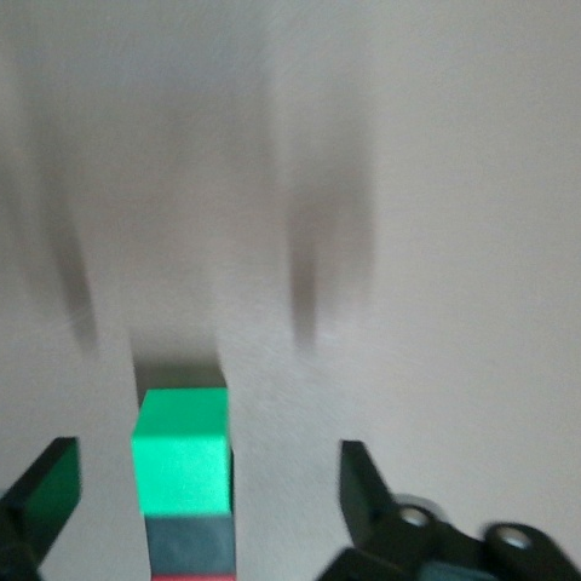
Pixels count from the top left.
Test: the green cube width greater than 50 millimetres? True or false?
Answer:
false
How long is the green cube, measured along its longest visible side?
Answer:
50 millimetres
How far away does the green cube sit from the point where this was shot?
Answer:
163 millimetres
